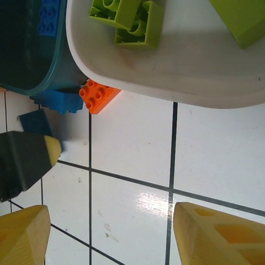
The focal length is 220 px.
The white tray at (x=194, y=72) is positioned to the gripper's right.
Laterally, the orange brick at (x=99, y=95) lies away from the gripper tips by one centimetre left.
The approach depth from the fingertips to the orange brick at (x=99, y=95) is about fifteen centimetres.
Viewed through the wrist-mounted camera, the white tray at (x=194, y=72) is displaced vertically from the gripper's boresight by four centimetres up.
